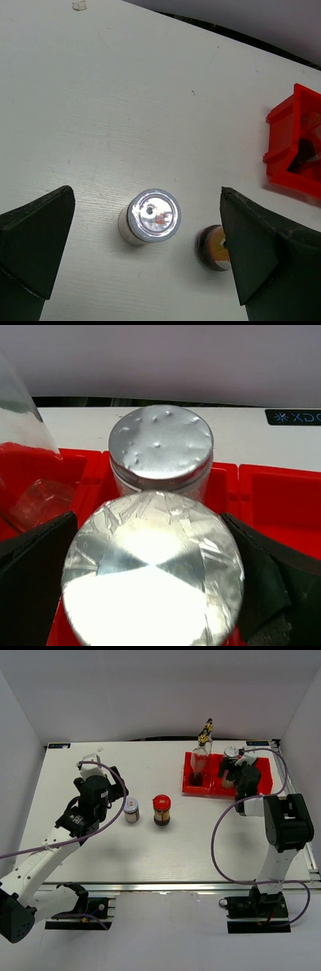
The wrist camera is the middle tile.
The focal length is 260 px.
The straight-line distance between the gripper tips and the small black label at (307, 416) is 32.7 centimetres.
